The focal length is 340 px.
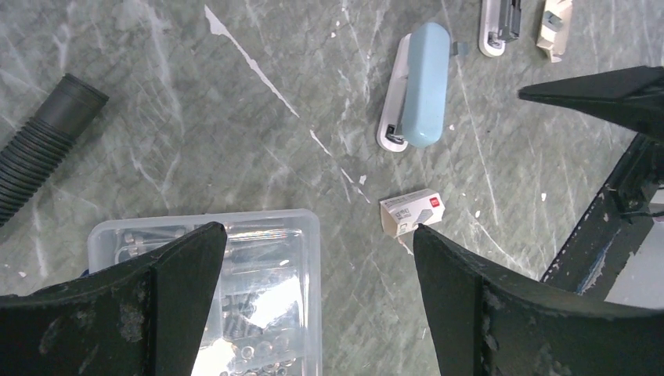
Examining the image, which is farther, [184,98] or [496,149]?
[496,149]

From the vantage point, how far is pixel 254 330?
0.221 m

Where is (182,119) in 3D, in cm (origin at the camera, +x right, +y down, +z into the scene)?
(-10.3, -4.9, 23.3)

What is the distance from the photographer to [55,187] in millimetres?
206

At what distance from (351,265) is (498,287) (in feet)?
0.722

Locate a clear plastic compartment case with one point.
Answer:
(235, 289)

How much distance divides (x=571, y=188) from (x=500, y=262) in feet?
0.473

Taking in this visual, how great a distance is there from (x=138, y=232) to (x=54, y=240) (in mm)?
65

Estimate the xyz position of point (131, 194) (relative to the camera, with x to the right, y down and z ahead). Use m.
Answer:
(-0.132, 0.003, 0.223)

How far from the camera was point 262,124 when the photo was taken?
256mm

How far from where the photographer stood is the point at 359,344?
0.990ft

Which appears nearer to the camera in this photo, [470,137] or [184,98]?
[184,98]

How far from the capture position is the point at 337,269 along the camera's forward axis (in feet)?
0.948

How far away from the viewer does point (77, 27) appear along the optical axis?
20.6 centimetres

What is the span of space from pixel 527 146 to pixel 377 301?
0.244 m

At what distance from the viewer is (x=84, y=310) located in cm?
6.6

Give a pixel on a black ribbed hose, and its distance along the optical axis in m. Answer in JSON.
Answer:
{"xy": [39, 145], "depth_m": 0.183}

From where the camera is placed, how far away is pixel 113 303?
0.244 feet

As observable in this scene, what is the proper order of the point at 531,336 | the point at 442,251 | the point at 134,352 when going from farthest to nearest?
the point at 442,251 > the point at 134,352 > the point at 531,336
